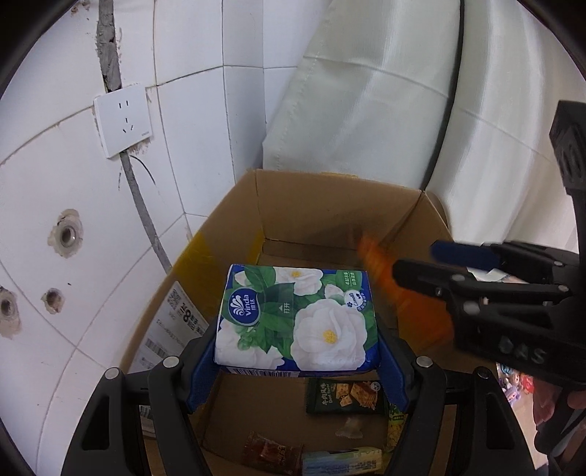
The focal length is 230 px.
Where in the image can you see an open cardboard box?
(330, 208)

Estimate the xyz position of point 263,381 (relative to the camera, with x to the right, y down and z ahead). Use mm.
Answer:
(-41, 154, 241)

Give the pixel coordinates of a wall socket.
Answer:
[123,124]

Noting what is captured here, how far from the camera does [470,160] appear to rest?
0.238 metres

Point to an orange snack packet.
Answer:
(403, 293)

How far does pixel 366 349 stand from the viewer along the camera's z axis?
0.289 feet

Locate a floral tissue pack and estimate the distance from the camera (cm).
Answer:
(297, 311), 9.6 cm

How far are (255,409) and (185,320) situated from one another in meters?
0.138

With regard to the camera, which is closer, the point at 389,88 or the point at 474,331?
the point at 474,331

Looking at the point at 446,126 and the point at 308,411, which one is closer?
the point at 308,411

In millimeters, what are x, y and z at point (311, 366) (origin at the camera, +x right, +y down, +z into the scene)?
(6, 45, 84)

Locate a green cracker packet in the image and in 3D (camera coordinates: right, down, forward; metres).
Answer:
(344, 397), at (0.055, 0.164, 0.217)

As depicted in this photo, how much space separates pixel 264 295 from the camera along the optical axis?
100 millimetres

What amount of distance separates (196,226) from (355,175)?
0.306 metres

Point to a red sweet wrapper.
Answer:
(273, 452)

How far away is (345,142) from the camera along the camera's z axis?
252 millimetres

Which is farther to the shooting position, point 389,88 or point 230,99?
point 230,99

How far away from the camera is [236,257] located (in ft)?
0.892

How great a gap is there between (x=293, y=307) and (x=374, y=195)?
241 mm

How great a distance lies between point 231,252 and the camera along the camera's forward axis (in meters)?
0.258

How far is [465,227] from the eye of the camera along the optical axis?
1.065 feet

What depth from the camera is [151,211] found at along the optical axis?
306 millimetres

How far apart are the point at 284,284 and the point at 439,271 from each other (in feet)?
0.276
